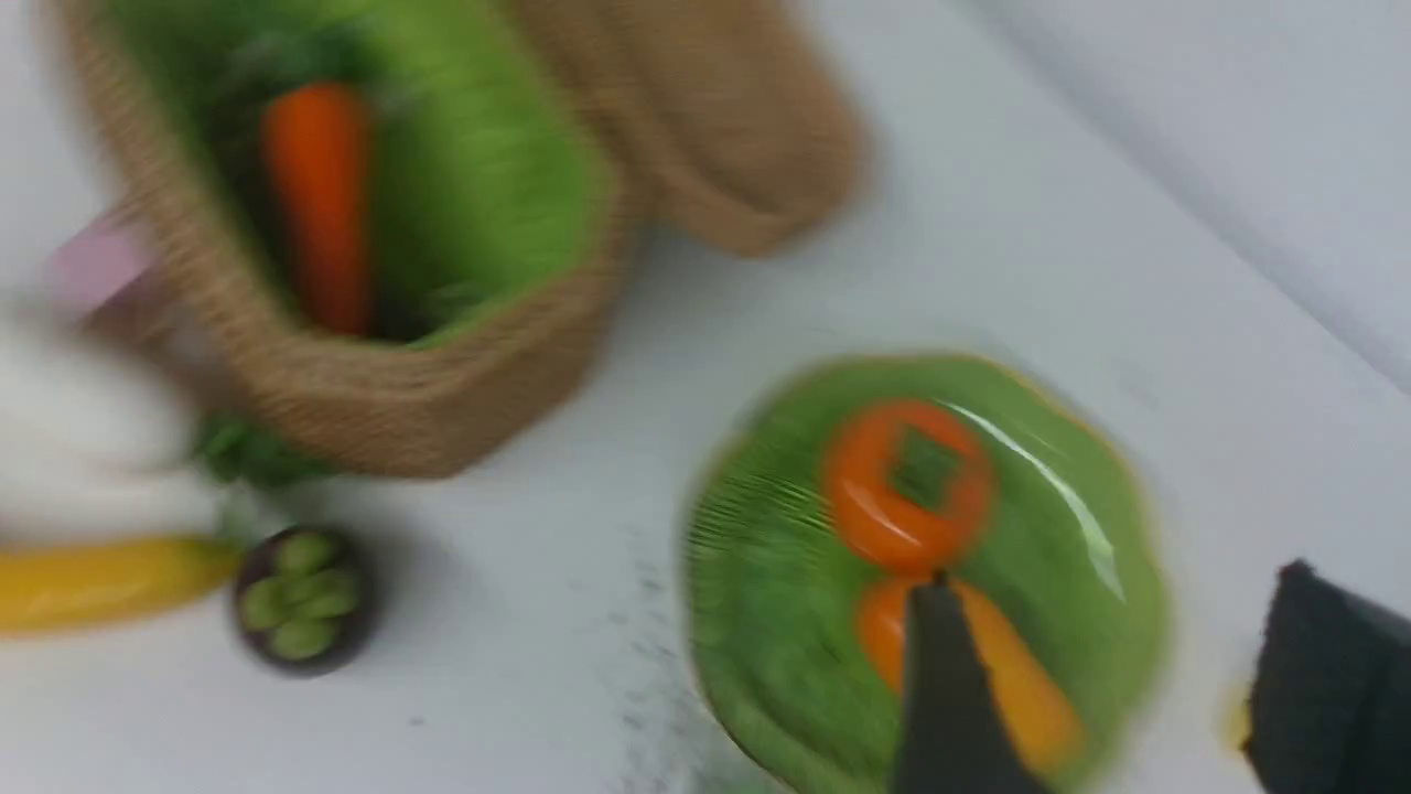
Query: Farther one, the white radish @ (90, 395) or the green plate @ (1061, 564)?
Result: The green plate
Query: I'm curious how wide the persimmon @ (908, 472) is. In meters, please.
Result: 0.083 m
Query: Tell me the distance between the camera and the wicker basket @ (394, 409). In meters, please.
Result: 0.394 m
